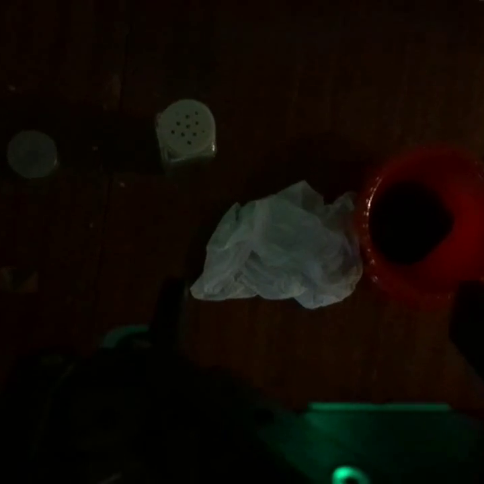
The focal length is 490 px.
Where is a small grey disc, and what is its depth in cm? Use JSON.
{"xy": [31, 153], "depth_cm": 43.8}
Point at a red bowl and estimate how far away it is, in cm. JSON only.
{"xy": [476, 224], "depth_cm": 47.6}
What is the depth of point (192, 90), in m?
0.464
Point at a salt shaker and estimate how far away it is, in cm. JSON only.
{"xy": [187, 128], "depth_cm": 36.1}
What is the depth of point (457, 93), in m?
0.497
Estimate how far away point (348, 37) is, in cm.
48.0
